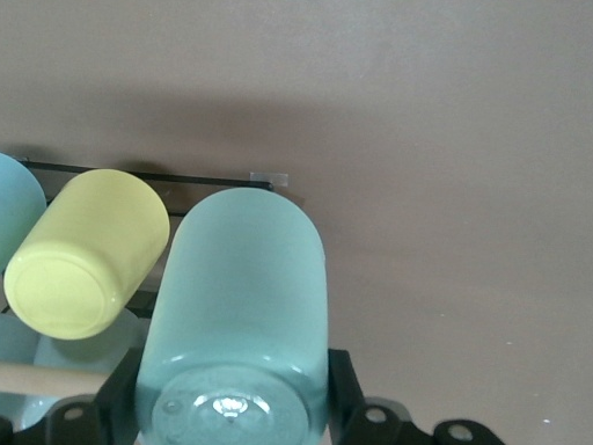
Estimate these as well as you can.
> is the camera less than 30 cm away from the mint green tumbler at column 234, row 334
Yes.
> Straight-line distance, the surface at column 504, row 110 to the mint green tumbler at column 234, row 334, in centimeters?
30.3
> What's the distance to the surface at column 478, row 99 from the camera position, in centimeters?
34.2
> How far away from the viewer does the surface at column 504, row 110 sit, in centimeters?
34.6
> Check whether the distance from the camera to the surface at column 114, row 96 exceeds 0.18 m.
Yes.
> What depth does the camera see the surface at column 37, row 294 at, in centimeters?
21.6
